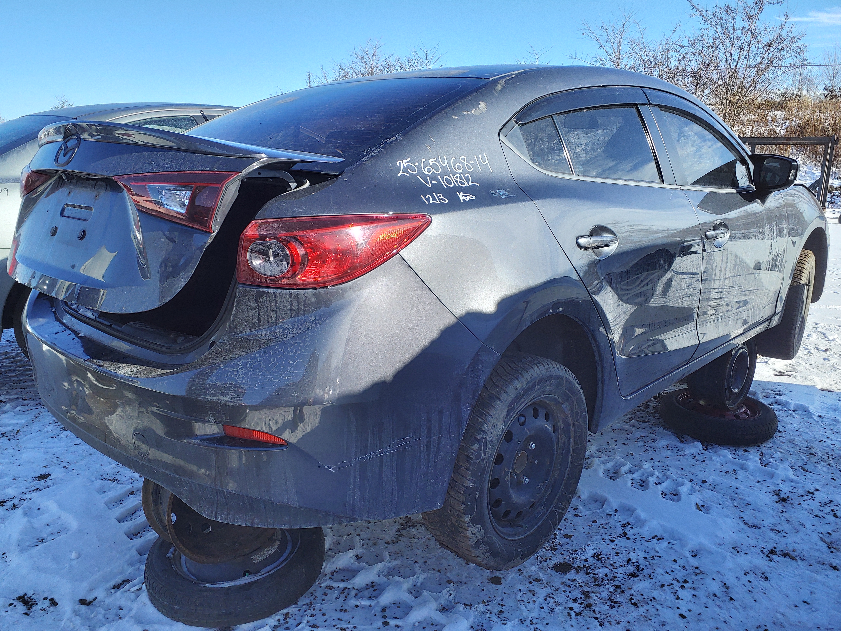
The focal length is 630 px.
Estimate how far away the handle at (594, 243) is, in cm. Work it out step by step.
Opposite edges: (576, 243), (617, 241)
True size ≈ 12.6 cm
Apparent size = √((617 − 576)² + (243 − 241)²) = 41 px
Distance = focal length × true size / apparent size = 630 × 12.6 / 41 = 193.6 cm
